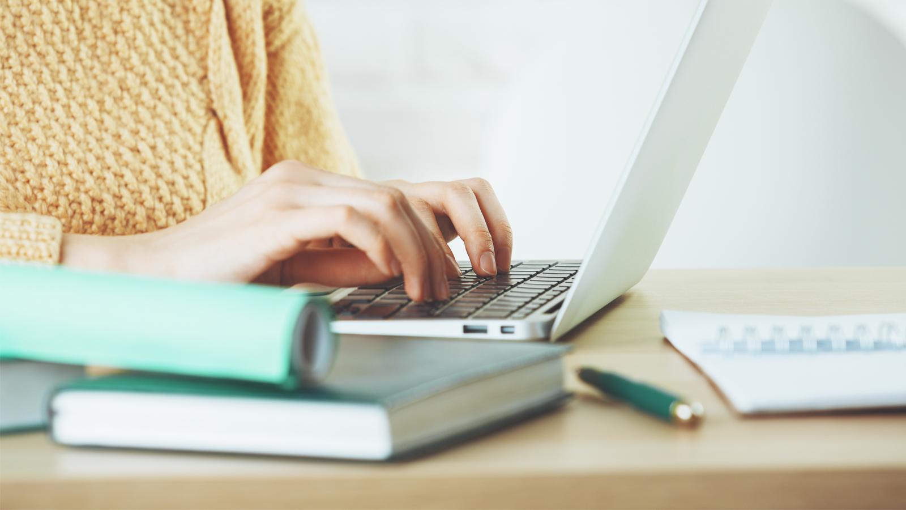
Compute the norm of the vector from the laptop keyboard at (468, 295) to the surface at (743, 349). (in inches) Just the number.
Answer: 7.3
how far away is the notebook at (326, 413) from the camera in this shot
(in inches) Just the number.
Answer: 19.6
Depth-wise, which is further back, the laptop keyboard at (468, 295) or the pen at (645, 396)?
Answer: laptop keyboard
